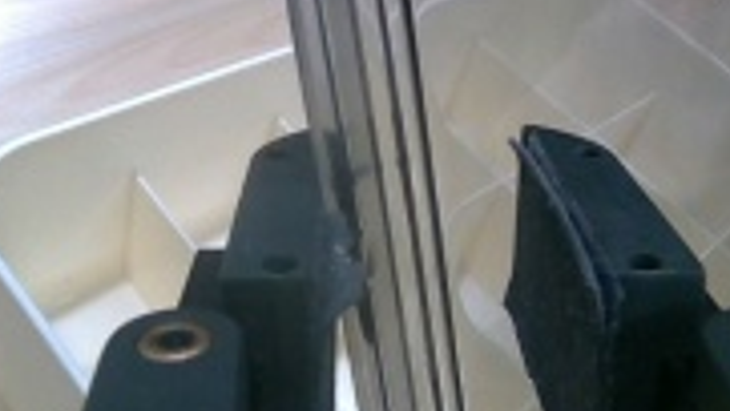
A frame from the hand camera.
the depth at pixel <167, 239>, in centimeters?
26.3 centimeters
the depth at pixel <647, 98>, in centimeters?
19.1 centimeters
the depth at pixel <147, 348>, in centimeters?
7.0 centimeters
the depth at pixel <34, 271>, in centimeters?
26.3 centimeters
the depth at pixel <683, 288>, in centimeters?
7.3 centimeters
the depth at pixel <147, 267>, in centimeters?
28.1 centimeters
